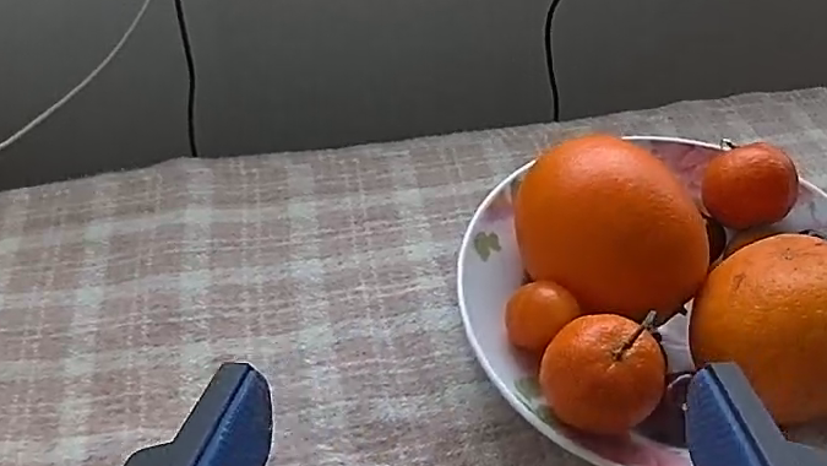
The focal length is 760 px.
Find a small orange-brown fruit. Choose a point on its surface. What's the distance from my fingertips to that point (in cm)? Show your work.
Where the fingertips would meet: pixel (478, 375), depth ≈ 13.1 cm
Small orange-brown fruit: pixel (538, 307), depth ≈ 24.4 cm
Forward = object depth - fingertip depth = 24.4 - 13.1 = 11.3 cm
Right of the fingertips ≈ 2.0 cm
Down from the fingertips ≈ 0.7 cm
Distance = √(forward² + right² + down²) = √(11.3² + 2.0² + 0.7²) = 11.5 cm
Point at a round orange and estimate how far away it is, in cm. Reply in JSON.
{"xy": [789, 307], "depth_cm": 21.8}
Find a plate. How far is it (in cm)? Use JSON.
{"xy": [653, 456], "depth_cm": 21.8}
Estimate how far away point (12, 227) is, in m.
0.314
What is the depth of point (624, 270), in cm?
24.6
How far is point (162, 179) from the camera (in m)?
0.345
